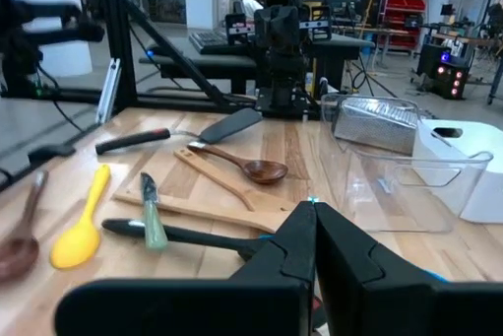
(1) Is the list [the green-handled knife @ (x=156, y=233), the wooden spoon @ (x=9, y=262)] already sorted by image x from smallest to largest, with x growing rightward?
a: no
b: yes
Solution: a
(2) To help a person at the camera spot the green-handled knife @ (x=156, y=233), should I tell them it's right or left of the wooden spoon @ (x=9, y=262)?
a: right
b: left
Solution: a
